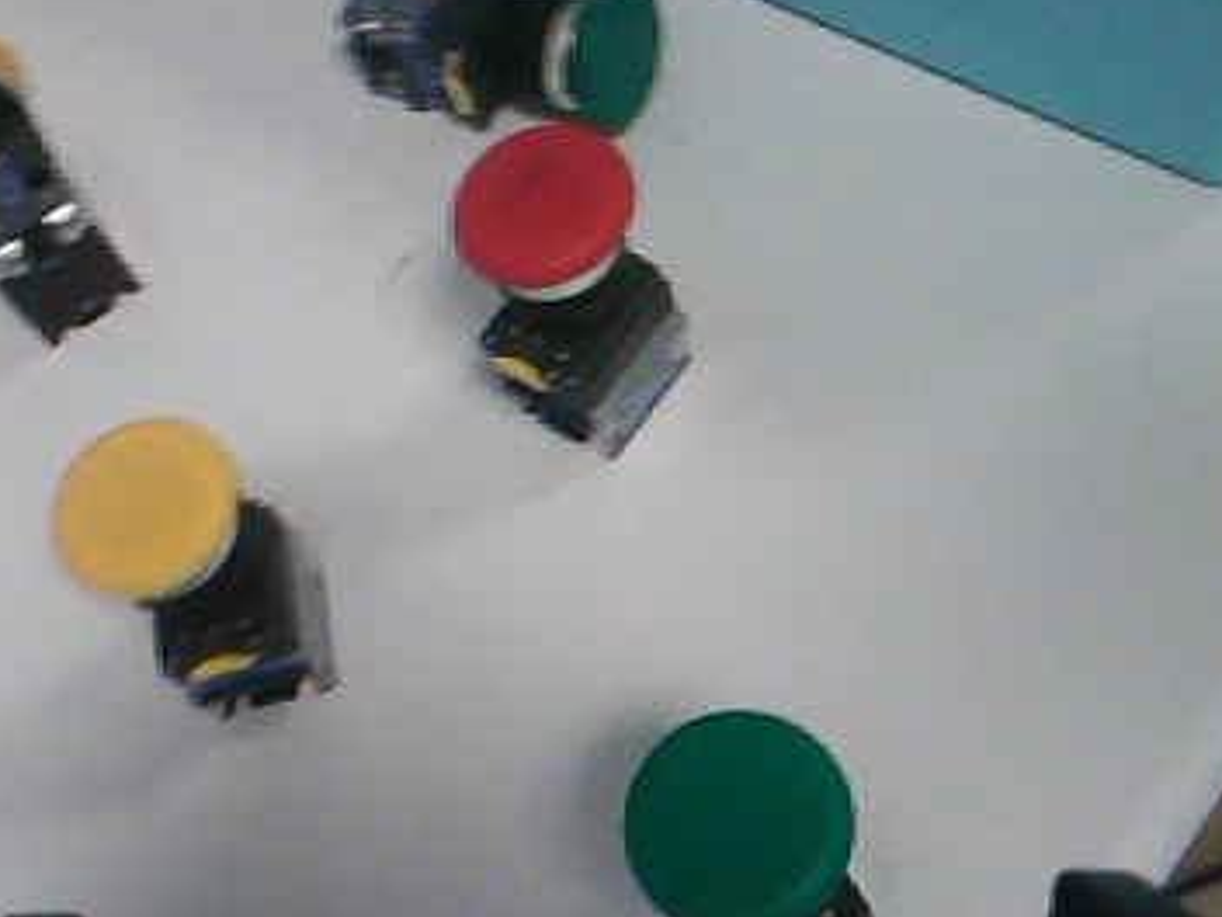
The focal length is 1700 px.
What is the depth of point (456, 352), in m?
0.420
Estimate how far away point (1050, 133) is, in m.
0.408
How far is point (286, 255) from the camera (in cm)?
44.2
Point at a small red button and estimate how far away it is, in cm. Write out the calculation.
Position in the image: (546, 203)
Edge pixels: (456, 237), (634, 178)
Span in the image = √((634 - 456)² + (237 - 178)²) = 188 px
Physical span ≈ 3.8 cm
Depth = focal length × physical span / span in the image = 1700 × 3.8 / 188 = 34.4 cm
